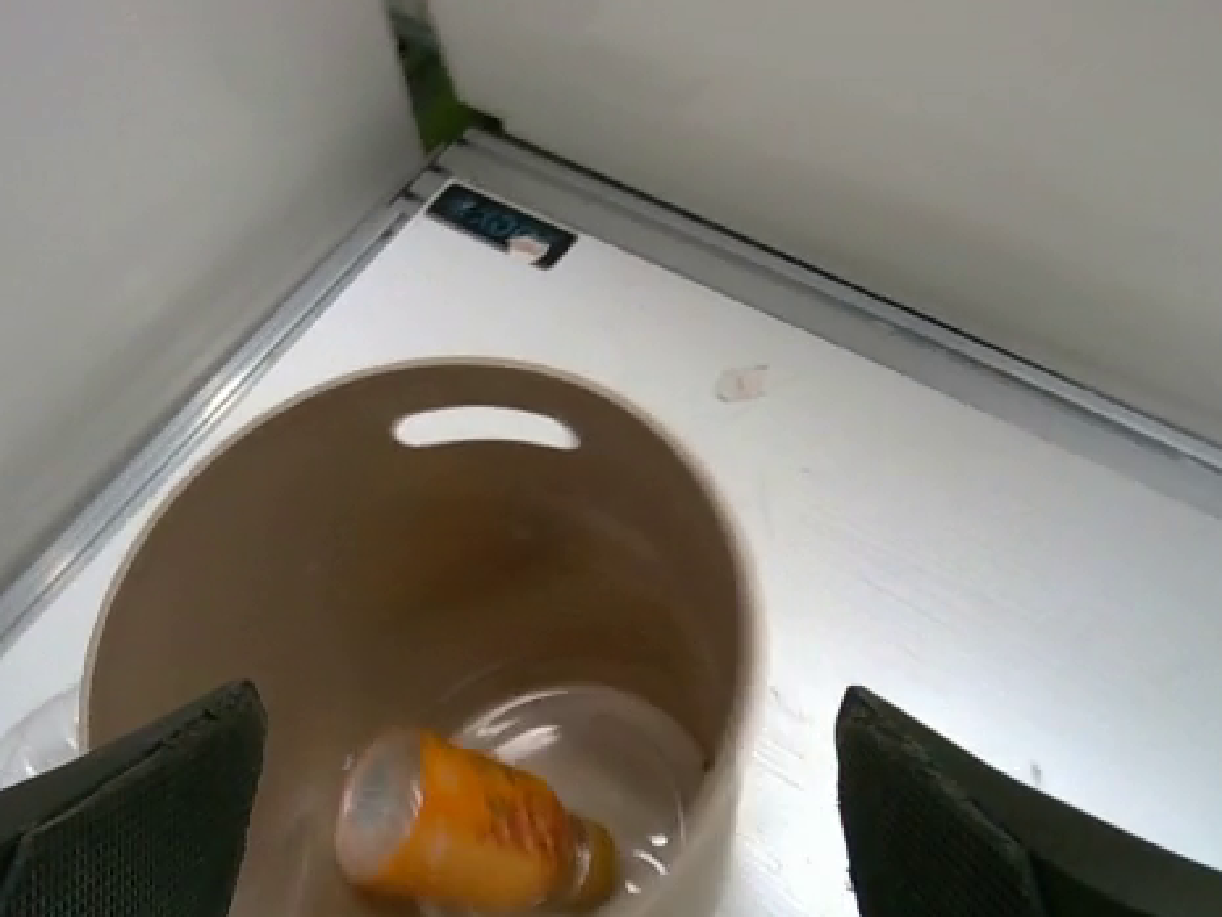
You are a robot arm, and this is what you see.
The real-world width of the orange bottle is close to 2.0 inches.
